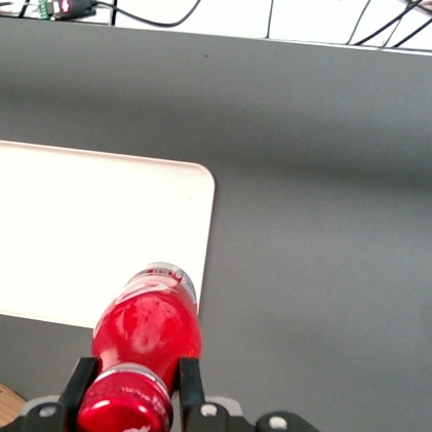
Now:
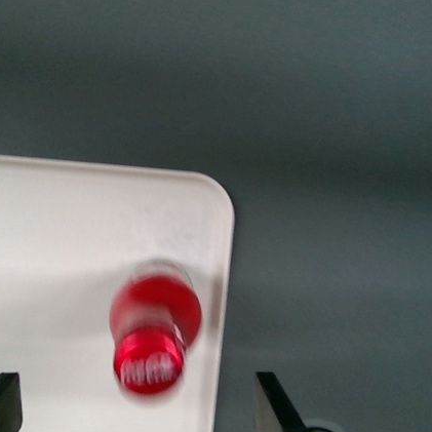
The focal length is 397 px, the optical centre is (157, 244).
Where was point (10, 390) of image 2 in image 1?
on the gripper
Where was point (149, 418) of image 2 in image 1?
hidden
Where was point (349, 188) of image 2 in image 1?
[279, 176]
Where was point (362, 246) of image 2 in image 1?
[285, 209]
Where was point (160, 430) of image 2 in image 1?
hidden
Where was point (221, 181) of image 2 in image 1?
[207, 169]
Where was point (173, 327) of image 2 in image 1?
moved
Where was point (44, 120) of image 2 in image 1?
[113, 134]
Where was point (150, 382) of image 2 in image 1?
moved
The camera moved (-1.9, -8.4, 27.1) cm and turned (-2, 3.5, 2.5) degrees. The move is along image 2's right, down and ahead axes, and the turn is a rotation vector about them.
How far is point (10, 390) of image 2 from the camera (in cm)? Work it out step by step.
In image 1: it moves with the camera, so can't triangulate
Depth: about 13.2 cm
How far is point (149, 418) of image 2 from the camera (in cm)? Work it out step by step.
In image 1: hidden, so can't triangulate
Depth: about 33.4 cm
